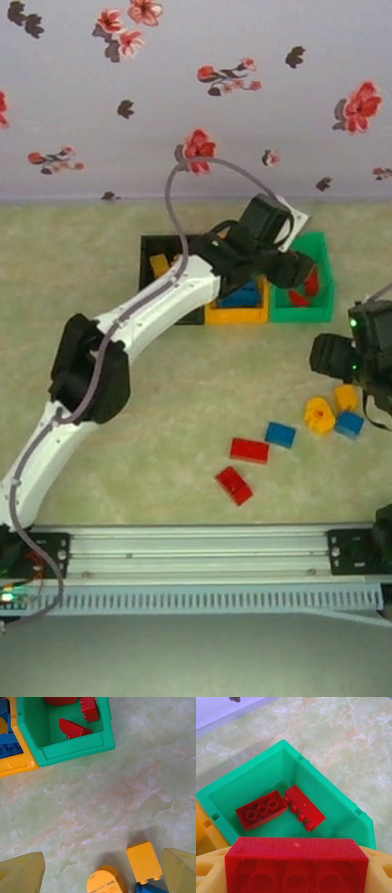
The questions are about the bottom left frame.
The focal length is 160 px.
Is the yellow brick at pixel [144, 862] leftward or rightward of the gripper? Right
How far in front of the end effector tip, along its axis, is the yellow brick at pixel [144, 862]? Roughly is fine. Around 66 millimeters
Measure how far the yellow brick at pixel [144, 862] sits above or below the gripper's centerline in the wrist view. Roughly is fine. 77 millimeters down
